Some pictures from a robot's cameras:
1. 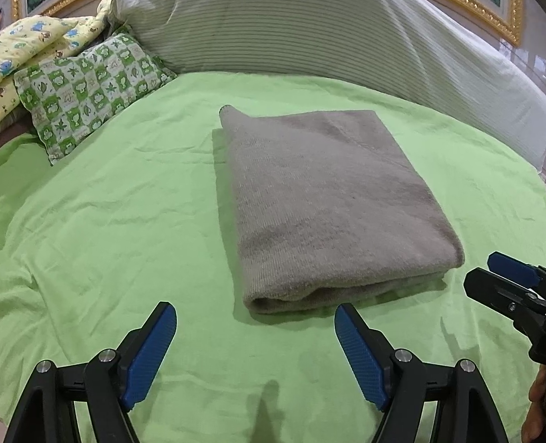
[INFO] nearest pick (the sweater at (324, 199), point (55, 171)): The sweater at (324, 199).
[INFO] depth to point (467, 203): 0.271 m.
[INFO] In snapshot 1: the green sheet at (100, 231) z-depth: 0.234 m.
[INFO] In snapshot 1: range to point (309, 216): 0.202 m.
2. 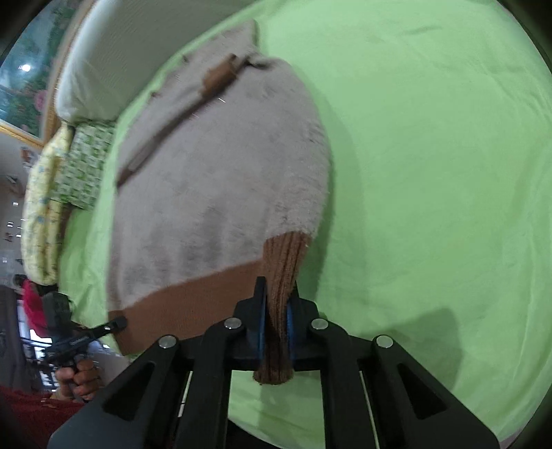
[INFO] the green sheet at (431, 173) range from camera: 0.108 m.
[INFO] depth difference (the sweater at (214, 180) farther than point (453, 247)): 0.113 m.
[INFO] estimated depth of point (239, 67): 0.236 m.
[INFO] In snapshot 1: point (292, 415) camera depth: 0.144 m.
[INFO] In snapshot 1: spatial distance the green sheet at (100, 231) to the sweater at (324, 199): 0.245 m.
